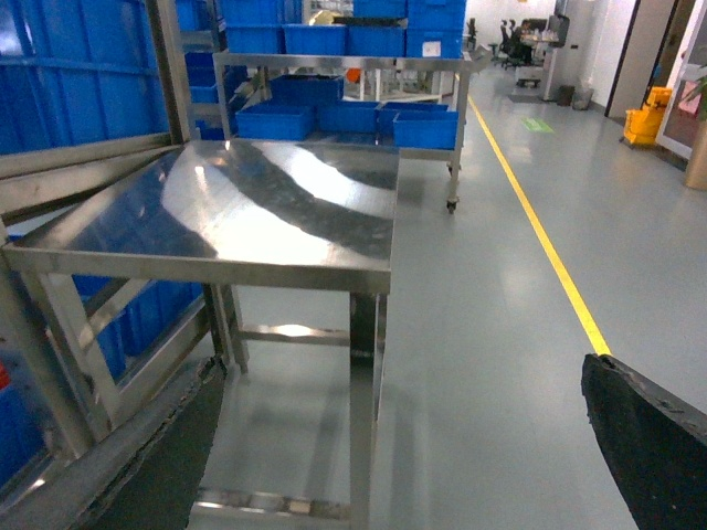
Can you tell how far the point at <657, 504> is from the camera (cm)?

8.0 centimeters

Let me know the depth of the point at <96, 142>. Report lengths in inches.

35.1 inches

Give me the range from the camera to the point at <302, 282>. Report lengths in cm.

59.4 centimeters

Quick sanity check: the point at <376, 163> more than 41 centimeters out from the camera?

Yes

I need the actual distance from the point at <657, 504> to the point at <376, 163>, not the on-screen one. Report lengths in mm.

970 millimeters

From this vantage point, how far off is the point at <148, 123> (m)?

1.108 meters

